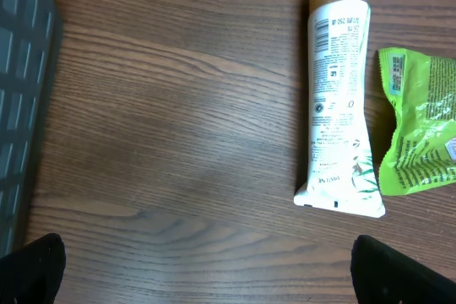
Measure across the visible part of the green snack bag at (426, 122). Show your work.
True span ≈ 12.4 cm
Edges: (426, 56), (426, 188)
Span in the image = 188 − 56 = 132 px
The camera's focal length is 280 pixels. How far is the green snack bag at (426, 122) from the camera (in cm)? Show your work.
Distance = focal length × true span ÷ span in the image = 280 × 12.4 ÷ 132 = 26.3 cm
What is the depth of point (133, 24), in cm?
26.2
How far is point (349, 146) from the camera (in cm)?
23.6
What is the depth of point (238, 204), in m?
0.28
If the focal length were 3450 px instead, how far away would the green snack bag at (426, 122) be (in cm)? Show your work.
Distance = focal length × true span ÷ span in the image = 3450 × 12.4 ÷ 132 = 324.1 cm
